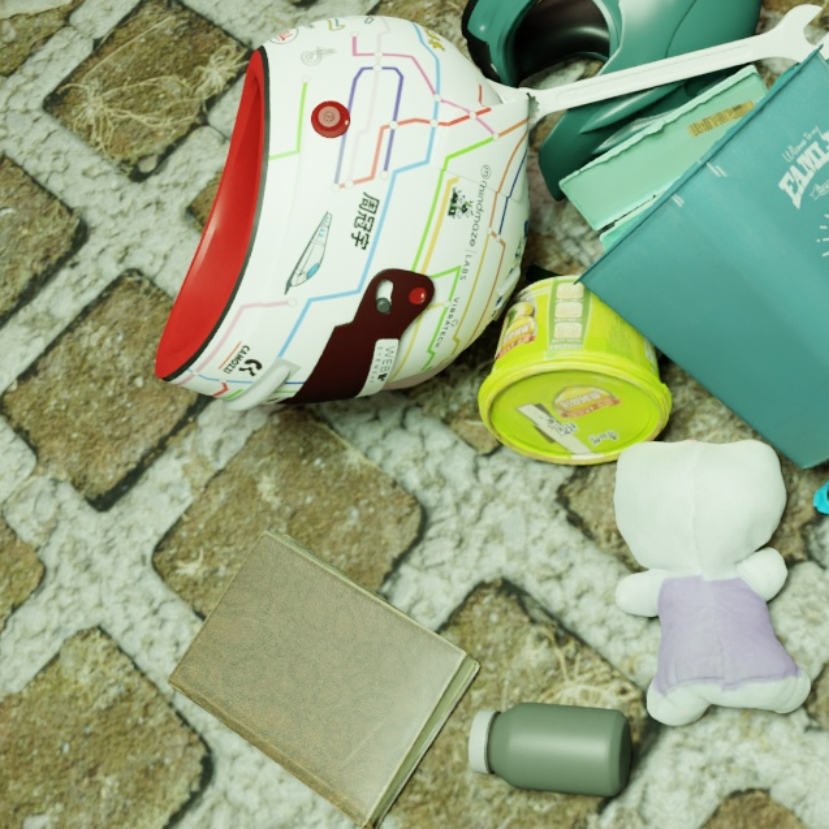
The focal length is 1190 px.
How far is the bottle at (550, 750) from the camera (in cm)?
84.9
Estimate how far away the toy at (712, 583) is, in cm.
86.8
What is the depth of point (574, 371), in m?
0.879
